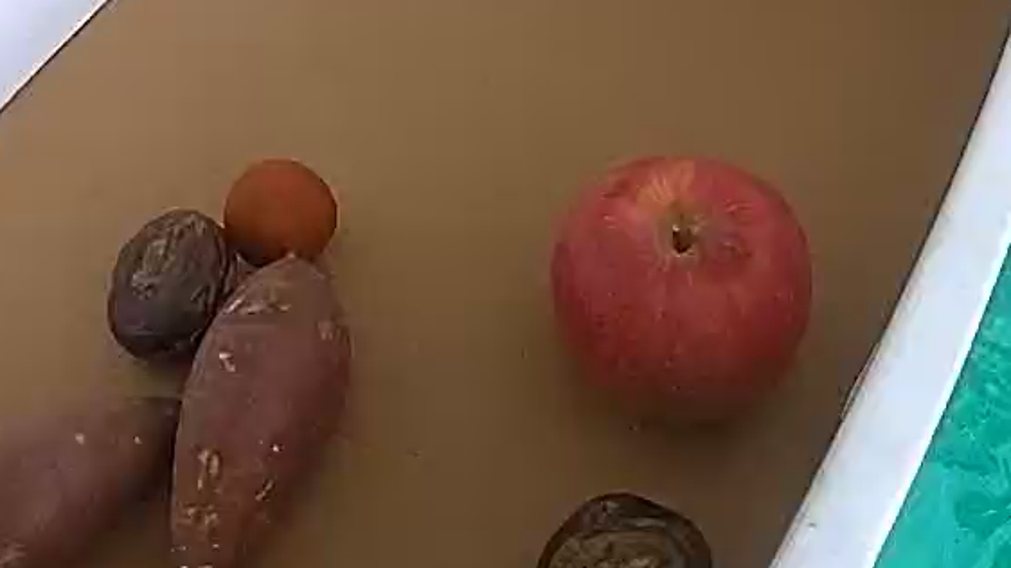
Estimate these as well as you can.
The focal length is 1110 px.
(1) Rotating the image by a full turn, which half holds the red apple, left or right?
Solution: Right
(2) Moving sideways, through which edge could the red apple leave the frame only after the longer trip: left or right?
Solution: Left
